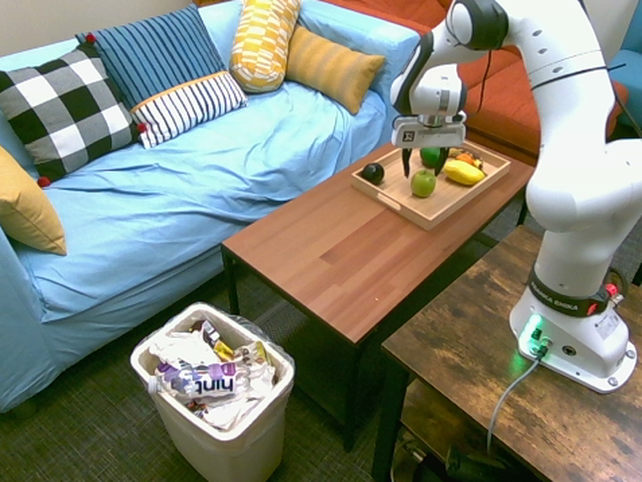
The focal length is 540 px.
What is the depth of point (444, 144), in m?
1.449
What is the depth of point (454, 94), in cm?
125.0
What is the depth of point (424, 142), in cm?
143.3
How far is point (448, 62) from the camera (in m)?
1.115
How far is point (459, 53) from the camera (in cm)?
108.0
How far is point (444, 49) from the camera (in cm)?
109.2
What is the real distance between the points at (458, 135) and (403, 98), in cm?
27.2
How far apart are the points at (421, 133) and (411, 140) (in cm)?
3.3
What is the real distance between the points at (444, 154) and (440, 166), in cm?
3.8
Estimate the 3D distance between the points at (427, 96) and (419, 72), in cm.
9.9
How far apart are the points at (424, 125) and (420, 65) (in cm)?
28.2
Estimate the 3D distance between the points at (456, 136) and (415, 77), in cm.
32.3
